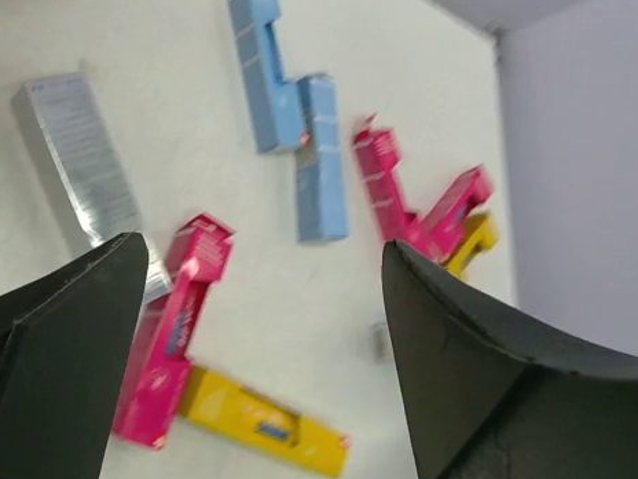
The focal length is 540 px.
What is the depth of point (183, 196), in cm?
45.3
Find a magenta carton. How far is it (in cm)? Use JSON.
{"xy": [156, 375], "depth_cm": 37.2}
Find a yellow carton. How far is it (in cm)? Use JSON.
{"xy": [223, 406], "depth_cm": 40.5}
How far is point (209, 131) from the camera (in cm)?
48.1
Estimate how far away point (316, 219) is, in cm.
50.1
